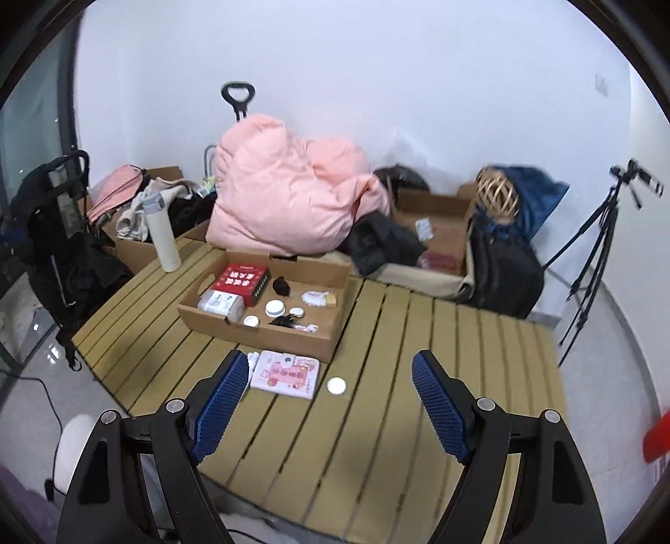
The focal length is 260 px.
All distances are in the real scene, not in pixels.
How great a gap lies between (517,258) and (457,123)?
54.1 centimetres

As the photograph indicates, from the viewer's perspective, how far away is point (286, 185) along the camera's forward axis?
2.021ft

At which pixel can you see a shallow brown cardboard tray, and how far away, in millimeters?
(267, 330), 412 millimeters

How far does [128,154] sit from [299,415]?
198.8cm

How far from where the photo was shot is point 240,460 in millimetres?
295

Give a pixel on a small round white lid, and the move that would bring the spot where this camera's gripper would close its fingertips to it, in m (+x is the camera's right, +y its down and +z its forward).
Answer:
(336, 386), offset (0.008, 0.134, 0.273)

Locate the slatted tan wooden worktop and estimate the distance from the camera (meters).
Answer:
(377, 418), 0.360 meters

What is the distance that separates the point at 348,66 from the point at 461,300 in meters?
0.923

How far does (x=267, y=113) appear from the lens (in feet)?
3.029

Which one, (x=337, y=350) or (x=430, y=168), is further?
(x=430, y=168)

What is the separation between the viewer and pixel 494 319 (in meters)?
0.524

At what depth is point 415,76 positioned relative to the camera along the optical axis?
2.255ft

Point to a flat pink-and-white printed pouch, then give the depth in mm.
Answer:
(285, 378), 396 mm

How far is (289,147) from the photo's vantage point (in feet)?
2.252

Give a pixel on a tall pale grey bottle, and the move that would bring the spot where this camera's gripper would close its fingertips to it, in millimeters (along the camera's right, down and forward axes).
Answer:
(161, 232), offset (-450, -169, 436)

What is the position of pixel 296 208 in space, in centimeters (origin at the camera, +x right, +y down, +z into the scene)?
(-8.4, -17.7, 59.6)

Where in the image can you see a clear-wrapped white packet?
[220,304]

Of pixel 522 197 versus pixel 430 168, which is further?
pixel 430 168

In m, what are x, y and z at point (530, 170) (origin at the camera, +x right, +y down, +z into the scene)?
(0.706, -0.397, 0.642)

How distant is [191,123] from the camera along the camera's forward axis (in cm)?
102.4

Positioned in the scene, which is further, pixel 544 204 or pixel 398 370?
pixel 544 204

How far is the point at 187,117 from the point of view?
1006mm

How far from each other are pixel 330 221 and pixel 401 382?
0.400 meters
